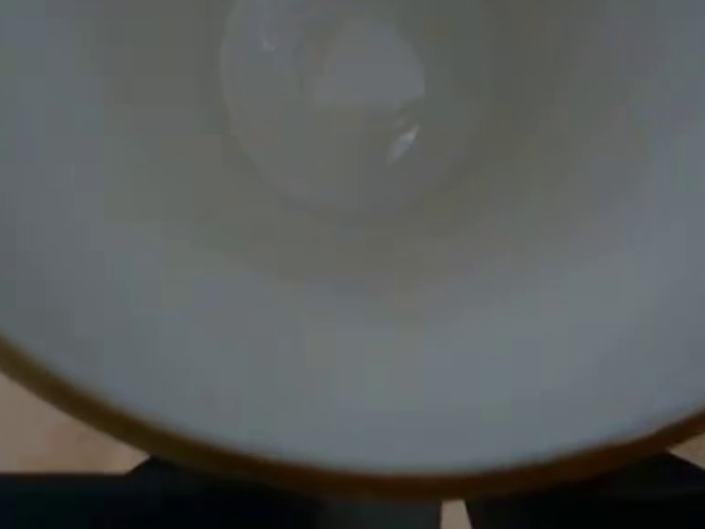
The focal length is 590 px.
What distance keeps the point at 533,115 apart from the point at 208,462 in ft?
0.359

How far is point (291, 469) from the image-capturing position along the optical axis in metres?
0.062

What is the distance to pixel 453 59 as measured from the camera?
0.150m

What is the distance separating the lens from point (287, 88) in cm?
15.0

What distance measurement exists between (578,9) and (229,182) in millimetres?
87

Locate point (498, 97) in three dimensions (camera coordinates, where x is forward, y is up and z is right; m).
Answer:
(0.148, 0.042, 0.036)

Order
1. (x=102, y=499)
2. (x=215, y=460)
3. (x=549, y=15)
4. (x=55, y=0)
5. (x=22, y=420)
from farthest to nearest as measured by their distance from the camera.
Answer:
(x=22, y=420), (x=549, y=15), (x=55, y=0), (x=215, y=460), (x=102, y=499)

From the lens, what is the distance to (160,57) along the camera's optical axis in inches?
5.18

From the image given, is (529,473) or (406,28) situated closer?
(529,473)

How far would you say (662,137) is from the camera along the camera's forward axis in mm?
107

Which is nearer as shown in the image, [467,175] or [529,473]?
[529,473]

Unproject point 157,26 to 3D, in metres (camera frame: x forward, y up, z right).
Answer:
(0.130, 0.053, -0.044)

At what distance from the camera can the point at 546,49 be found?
0.442 feet

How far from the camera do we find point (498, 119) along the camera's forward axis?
14.7cm

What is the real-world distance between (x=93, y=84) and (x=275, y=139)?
0.049 meters

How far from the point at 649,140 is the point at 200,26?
4.04 inches

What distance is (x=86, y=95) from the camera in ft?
0.367
